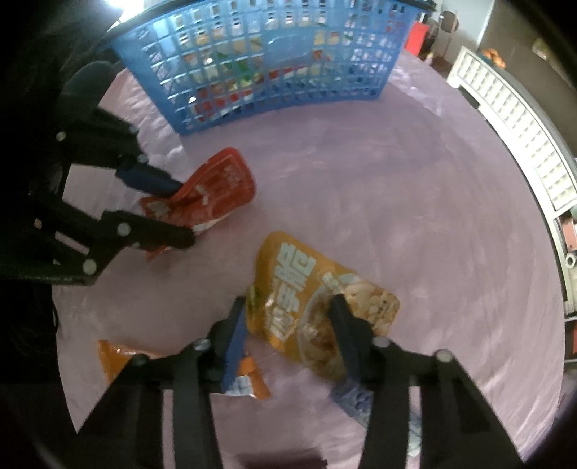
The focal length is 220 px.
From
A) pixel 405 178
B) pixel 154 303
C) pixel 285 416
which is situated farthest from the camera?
pixel 405 178

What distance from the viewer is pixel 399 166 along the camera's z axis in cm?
17.5

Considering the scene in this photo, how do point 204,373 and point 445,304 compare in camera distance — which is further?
point 445,304

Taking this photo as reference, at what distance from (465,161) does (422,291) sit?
6.61 inches

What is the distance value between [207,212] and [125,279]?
0.321ft

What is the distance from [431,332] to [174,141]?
297 millimetres

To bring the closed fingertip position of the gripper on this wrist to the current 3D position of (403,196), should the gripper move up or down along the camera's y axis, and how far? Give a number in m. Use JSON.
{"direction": "up", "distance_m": 0.078}

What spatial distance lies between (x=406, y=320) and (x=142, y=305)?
206 mm

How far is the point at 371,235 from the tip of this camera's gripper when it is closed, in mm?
80

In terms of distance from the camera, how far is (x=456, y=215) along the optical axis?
15.9 cm

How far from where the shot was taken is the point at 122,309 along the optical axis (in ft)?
0.47

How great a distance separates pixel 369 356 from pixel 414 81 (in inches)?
14.05

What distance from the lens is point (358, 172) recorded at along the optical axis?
6.86 inches

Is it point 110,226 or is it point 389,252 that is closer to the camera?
point 110,226

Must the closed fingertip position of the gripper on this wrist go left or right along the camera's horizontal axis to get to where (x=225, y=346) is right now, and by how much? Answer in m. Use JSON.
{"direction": "left", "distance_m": 0.027}

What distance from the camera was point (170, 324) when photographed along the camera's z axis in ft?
0.47

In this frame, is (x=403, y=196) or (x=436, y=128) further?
(x=436, y=128)

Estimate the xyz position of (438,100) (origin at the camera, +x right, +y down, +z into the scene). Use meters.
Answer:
(0.213, -0.207, 0.210)

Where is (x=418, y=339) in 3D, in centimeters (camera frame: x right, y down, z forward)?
(9.8, 7.2, 13.5)

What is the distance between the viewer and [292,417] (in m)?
0.12

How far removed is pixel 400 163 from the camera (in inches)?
6.93

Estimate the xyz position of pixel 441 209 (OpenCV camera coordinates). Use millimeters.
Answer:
(136, -32, 161)

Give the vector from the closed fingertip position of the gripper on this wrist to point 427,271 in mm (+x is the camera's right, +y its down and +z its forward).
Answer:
(106, -15, 19)

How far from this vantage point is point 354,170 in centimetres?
17.5

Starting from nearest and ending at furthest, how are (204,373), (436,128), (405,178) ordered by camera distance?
1. (204,373)
2. (405,178)
3. (436,128)

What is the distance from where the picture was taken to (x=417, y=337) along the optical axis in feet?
0.45

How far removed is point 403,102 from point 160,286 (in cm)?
32.4
